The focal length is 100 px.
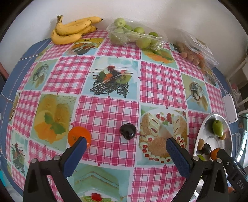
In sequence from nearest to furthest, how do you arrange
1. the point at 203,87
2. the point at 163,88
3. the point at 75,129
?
the point at 75,129
the point at 163,88
the point at 203,87

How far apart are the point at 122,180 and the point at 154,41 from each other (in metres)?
0.33

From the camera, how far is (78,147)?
0.09m

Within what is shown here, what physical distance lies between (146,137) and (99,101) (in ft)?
0.36

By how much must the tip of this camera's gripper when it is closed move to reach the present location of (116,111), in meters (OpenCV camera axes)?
(-0.017, -0.030, 0.045)

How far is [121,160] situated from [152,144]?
0.206ft

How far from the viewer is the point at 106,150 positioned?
0.15 meters

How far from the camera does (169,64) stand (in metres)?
0.24

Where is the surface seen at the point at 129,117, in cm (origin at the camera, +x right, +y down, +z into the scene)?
(0.6, 1.4, 17.4)

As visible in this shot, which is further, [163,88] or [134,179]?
[163,88]

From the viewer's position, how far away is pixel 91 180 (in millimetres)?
126

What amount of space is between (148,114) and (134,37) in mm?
209

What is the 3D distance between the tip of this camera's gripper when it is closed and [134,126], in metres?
0.03

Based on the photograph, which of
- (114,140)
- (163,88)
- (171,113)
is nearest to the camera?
(114,140)

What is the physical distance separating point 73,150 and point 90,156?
80 mm

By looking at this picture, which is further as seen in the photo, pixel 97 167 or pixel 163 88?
pixel 163 88

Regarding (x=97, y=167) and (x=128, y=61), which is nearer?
(x=97, y=167)

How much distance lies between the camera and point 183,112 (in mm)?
190

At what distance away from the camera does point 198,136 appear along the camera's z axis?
140 mm

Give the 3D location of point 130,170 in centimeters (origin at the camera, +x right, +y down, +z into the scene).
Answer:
(0.8, 10.5, 14.1)

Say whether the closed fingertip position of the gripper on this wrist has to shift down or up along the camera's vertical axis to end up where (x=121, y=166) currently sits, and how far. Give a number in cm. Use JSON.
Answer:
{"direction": "down", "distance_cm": 6.3}

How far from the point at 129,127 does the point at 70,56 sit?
259mm

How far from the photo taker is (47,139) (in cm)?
13.8

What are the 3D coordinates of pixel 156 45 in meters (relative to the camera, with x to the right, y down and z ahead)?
(0.089, -0.185, 0.222)

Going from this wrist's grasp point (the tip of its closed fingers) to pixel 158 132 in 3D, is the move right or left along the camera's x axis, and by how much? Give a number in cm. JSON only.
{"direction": "right", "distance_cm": 6.3}

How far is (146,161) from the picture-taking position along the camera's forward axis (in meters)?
0.15

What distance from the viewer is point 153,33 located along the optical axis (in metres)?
0.25
